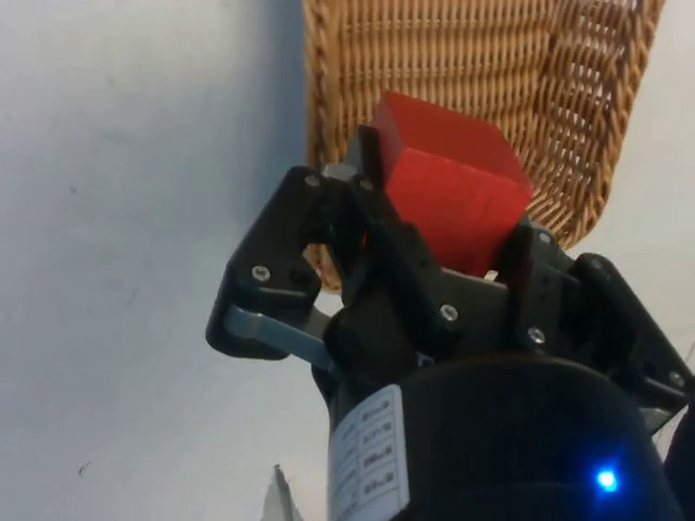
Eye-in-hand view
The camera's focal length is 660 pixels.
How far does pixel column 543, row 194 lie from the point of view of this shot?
0.433 meters

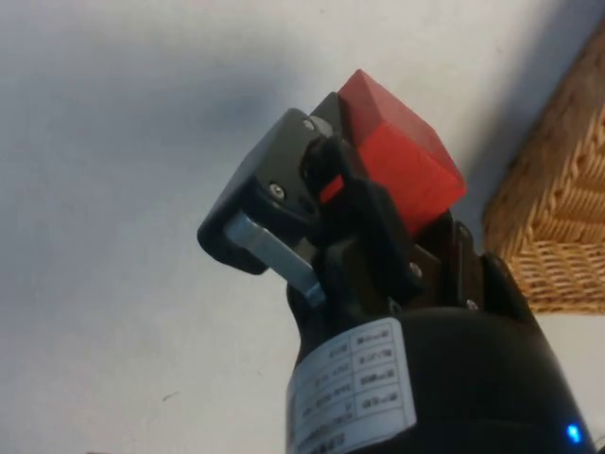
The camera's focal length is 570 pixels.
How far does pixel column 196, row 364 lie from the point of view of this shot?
0.473 meters

